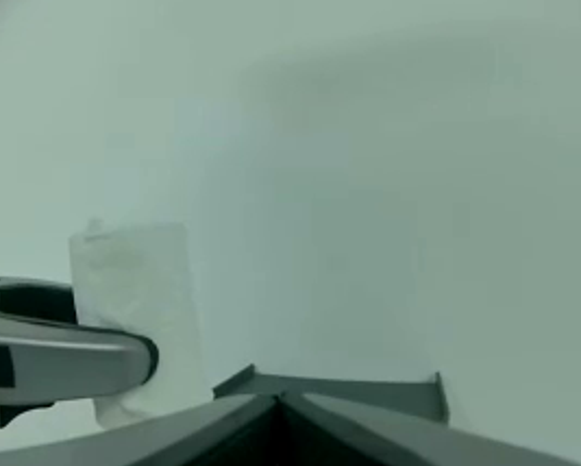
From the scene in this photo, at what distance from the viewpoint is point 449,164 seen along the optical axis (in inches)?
10.11

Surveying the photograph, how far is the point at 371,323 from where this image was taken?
0.27 m

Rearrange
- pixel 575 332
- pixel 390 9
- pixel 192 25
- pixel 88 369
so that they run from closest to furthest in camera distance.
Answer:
pixel 88 369 < pixel 575 332 < pixel 390 9 < pixel 192 25

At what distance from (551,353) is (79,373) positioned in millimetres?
313

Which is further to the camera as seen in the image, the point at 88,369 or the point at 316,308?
the point at 316,308

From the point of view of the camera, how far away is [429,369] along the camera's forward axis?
24.5 cm

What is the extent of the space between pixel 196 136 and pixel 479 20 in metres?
0.31

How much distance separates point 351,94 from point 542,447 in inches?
13.85

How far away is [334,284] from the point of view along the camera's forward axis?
28.0 cm

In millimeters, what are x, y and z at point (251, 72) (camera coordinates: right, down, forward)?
(-41, -171, 329)

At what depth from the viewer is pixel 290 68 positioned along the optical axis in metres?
0.31

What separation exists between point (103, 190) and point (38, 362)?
33.2 centimetres

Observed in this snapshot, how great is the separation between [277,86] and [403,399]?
0.30 metres

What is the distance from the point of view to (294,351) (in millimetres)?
286

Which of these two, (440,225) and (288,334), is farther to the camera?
(288,334)

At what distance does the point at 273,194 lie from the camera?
307 millimetres

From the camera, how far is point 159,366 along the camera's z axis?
5.29 inches

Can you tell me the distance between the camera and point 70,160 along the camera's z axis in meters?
0.42

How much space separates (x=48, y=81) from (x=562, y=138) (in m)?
0.73

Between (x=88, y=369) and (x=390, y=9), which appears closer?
(x=88, y=369)

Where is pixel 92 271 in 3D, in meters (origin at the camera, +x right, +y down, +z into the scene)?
(-0.090, 0.017, 0.135)

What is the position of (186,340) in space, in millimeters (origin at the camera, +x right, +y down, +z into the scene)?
(-47, 49, 141)

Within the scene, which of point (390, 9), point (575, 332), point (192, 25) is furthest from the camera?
point (192, 25)
